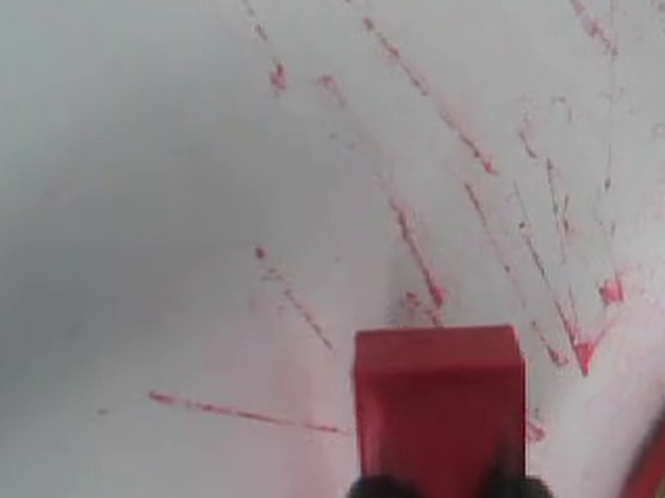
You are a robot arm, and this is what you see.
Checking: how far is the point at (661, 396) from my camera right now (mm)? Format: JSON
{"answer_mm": 195}

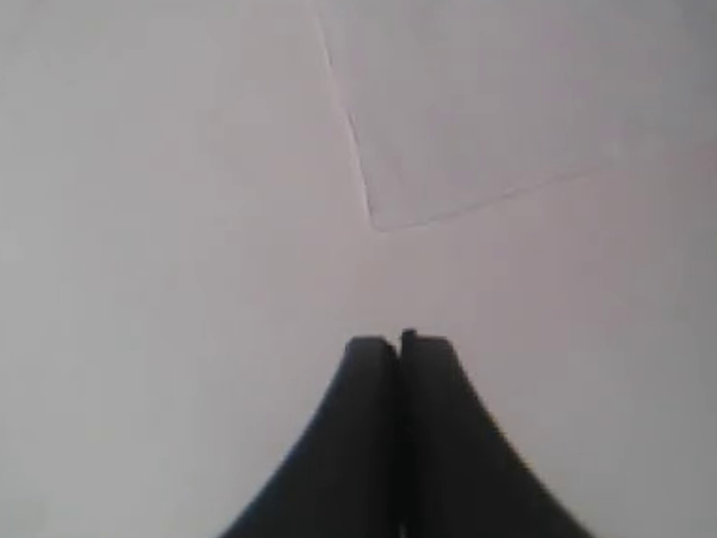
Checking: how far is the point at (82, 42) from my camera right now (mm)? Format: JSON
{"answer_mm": 276}

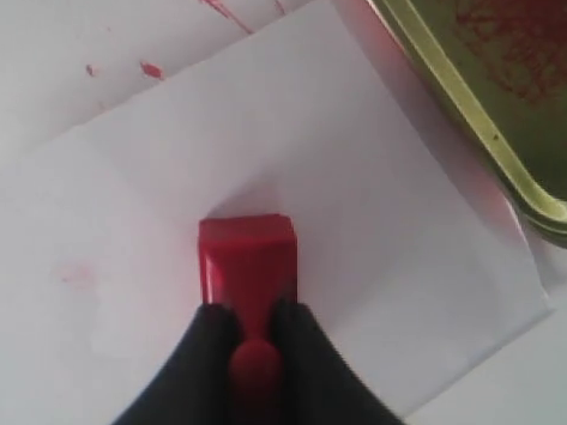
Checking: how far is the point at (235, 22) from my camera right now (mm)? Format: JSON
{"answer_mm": 145}

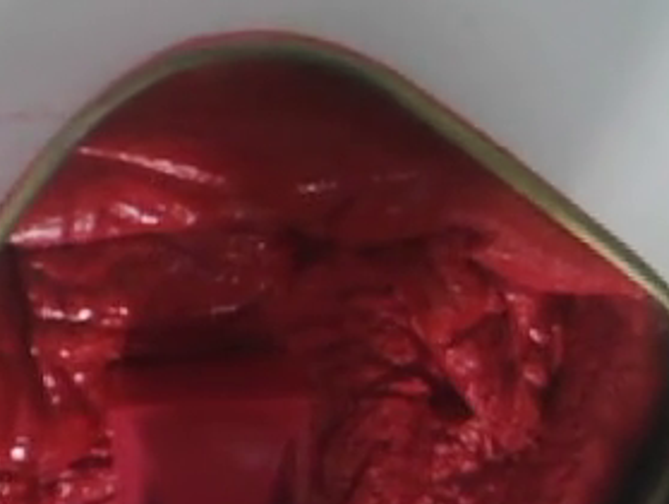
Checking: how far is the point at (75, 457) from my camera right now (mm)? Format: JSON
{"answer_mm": 121}

